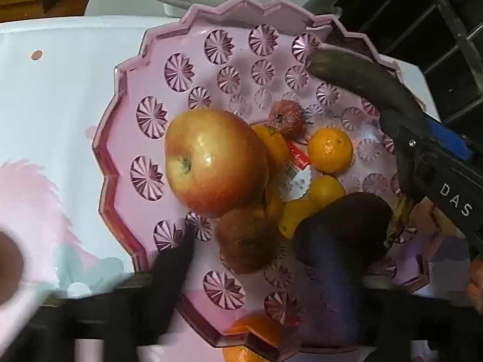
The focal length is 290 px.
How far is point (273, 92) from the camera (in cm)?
26.1
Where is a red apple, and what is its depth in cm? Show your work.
Position in the image: (215, 161)
Opposite edges: (215, 110), (217, 217)
Apparent size = √((217 - 215)² + (217 - 110)²) = 107 px
Physical size ≈ 6.1 cm
Distance from the camera = focal length × physical size / apparent size = 290 × 6.1 / 107 = 16.5 cm
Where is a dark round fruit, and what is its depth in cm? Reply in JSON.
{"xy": [353, 215], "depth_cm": 17.7}
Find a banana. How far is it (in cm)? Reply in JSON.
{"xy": [369, 88], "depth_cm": 18.2}
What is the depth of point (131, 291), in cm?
6.7
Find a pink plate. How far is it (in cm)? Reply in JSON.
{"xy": [123, 97], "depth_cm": 16.2}
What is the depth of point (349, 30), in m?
0.771
